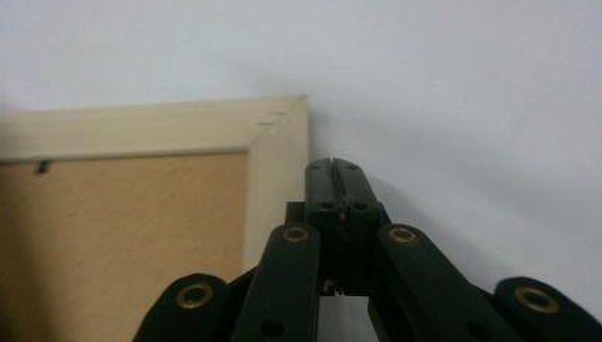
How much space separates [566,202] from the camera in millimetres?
125

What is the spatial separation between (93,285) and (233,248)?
0.049 meters

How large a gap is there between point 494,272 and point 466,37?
0.384 feet

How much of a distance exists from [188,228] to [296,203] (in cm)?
4.6

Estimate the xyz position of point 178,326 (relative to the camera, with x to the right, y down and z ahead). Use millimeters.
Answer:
(-20, 26, 50)

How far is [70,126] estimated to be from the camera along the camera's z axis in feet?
0.465

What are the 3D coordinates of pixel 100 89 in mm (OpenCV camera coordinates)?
(-111, -45, 171)

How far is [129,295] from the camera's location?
10.1cm

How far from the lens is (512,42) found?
0.158 m

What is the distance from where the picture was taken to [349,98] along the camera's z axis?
6.17 inches

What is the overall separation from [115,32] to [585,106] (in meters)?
0.250

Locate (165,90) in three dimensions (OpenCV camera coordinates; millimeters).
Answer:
(-72, -42, 163)

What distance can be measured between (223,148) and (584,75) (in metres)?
0.171

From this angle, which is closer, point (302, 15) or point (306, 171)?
point (306, 171)

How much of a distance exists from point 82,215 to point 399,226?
12.0 cm

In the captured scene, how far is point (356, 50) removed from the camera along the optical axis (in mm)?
165

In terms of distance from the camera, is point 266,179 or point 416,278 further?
point 266,179

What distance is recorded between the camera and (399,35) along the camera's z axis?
166mm

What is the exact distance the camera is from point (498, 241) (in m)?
0.124

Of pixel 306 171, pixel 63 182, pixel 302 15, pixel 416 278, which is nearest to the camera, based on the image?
pixel 416 278

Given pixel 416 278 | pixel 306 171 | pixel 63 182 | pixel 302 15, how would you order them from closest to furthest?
1. pixel 416 278
2. pixel 306 171
3. pixel 63 182
4. pixel 302 15

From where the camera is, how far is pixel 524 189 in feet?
0.428

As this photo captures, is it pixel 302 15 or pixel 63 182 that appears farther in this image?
pixel 302 15
